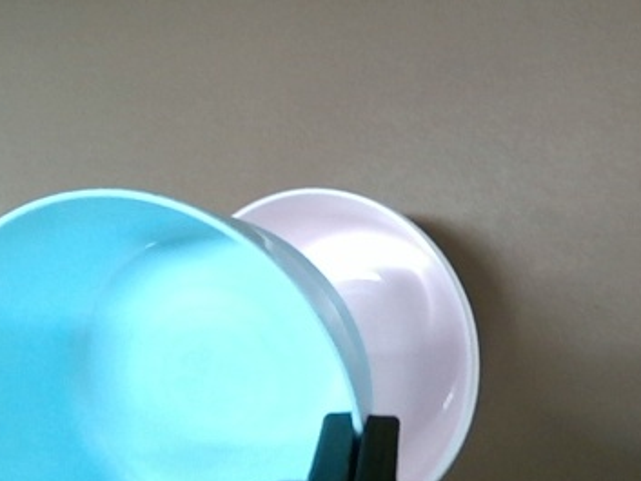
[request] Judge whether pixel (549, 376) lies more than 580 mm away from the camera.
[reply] no
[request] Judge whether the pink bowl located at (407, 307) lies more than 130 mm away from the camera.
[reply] yes
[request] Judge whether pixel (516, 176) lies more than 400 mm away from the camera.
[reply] no
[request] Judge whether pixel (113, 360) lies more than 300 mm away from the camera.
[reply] no
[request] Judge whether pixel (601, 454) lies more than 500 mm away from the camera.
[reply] no
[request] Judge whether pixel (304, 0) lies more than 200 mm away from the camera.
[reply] yes
